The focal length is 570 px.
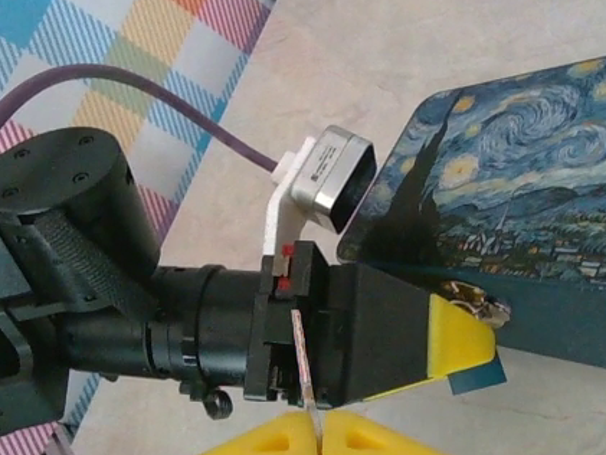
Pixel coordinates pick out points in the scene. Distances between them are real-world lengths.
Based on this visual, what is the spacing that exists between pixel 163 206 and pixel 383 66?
43.3 cm

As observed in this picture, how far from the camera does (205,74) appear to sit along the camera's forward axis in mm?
865

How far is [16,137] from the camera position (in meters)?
0.73

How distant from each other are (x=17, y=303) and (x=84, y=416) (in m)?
0.56

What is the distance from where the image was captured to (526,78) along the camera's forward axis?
0.29 m

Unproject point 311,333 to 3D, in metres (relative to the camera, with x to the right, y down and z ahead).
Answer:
(0.004, 0.046, 0.246)

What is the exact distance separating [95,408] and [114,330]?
0.52m

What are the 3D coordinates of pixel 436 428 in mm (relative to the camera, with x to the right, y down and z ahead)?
(80, 121, 337)

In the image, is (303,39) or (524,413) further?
(303,39)

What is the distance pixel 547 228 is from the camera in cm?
22.8

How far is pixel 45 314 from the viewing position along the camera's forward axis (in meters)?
0.24

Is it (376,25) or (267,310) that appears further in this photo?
(376,25)

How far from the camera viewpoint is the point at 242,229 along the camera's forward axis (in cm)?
61.9

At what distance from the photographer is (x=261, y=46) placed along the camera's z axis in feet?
2.62

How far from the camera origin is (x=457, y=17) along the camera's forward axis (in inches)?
19.26

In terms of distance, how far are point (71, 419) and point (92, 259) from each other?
676mm

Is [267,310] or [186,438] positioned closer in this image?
[267,310]

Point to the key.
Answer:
(304,373)
